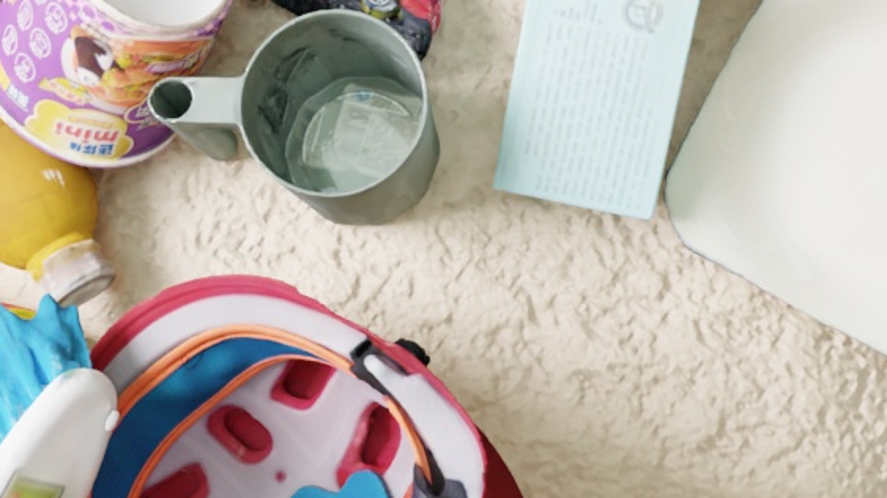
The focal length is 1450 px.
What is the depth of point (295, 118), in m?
0.634
